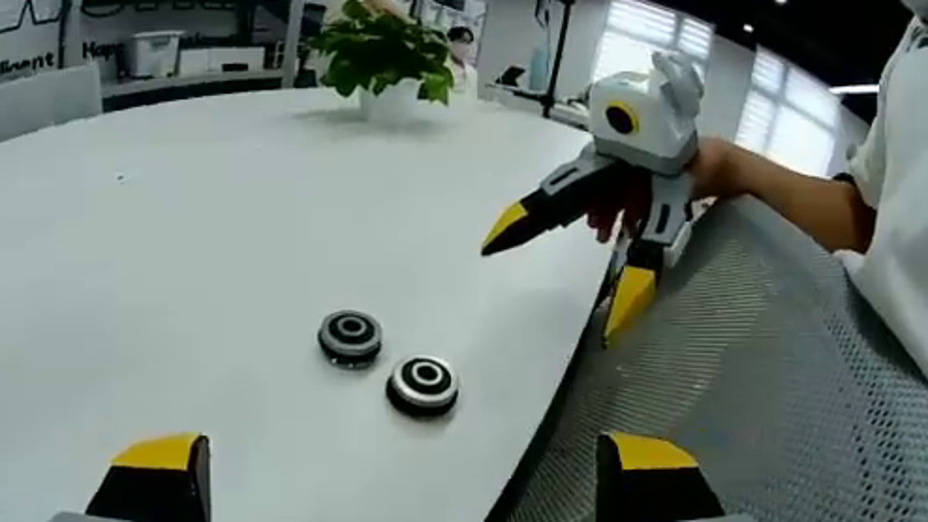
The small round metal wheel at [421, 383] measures 44 millimetres across.
